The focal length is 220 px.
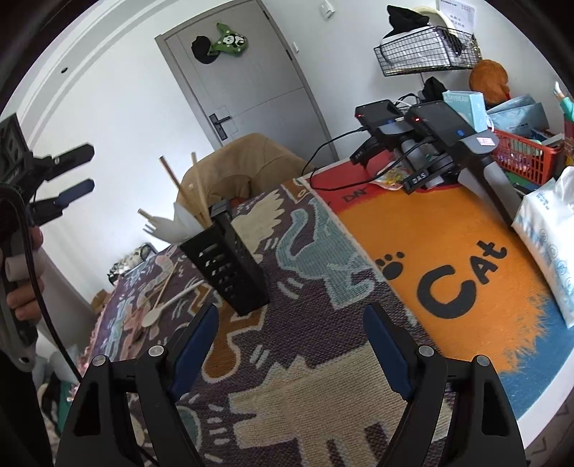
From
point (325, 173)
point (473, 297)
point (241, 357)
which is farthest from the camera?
point (325, 173)

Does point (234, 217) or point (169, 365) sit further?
point (234, 217)

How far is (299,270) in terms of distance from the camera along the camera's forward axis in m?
0.289

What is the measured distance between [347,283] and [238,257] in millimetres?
121

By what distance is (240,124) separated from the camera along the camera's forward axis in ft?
4.801

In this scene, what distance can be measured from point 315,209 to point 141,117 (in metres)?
1.771

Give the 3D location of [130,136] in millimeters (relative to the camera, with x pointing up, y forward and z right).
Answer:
(902, 1275, -1307)

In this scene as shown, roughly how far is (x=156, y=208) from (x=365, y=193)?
1852 mm

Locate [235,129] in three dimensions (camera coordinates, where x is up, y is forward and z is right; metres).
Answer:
(0.895, 1.477, -0.422)

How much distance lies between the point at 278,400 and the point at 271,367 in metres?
0.036

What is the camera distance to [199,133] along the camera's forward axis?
1430 mm

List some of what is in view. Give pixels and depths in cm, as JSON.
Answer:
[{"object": "grey door", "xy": [250, 89], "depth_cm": 132.9}]

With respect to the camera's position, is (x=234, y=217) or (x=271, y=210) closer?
(x=271, y=210)

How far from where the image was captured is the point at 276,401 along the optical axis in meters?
0.163

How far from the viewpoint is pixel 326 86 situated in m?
1.119

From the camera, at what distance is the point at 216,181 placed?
0.725 metres

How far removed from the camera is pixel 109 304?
50.1 cm

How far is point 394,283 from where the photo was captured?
21.6cm
